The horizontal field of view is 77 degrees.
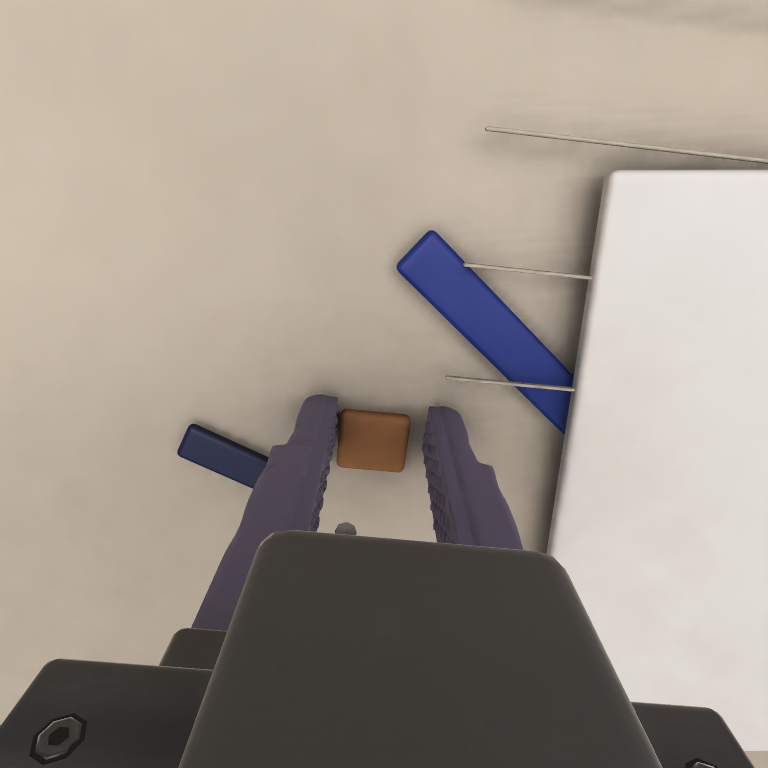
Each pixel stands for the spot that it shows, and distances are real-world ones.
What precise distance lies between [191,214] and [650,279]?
134 millimetres

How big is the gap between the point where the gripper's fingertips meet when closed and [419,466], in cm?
2.3

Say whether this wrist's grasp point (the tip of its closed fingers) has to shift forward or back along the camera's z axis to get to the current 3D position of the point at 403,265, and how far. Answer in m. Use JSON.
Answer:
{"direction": "back", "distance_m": 0.025}

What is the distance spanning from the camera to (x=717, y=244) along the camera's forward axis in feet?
0.443

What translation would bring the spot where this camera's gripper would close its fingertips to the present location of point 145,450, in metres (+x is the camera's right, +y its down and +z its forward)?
(-0.084, 0.010, 0.004)

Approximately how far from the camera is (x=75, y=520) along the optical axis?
18.3 centimetres

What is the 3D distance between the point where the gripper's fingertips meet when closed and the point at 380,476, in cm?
2.2

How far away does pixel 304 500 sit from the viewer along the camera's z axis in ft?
0.353

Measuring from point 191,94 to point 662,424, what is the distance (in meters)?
0.170

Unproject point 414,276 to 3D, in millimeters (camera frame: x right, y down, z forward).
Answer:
(9, -32, 145)

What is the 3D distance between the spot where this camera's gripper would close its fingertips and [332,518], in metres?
0.044

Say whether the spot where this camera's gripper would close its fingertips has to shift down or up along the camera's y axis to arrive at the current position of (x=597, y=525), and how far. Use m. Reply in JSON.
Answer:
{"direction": "down", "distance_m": 0.036}

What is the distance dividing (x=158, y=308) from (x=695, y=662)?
244mm

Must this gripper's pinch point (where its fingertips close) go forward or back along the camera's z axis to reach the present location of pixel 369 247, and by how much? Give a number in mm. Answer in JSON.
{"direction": "back", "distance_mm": 22}

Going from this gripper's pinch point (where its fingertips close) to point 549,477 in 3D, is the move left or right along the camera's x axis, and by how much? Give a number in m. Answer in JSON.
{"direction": "right", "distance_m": 0.061}

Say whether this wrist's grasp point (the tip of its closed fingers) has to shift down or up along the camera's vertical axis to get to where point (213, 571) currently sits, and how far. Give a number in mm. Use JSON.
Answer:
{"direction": "down", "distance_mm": 61}

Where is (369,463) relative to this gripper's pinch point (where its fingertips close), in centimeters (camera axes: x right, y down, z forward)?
(-0.4, 1.4, 0.1)

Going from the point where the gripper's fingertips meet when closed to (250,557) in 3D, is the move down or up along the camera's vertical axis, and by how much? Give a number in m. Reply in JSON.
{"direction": "down", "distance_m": 0.018}

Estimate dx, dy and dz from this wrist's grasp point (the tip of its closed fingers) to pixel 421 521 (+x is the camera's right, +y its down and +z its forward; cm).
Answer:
(1.5, 3.9, 1.6)

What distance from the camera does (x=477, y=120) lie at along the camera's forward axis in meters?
0.134
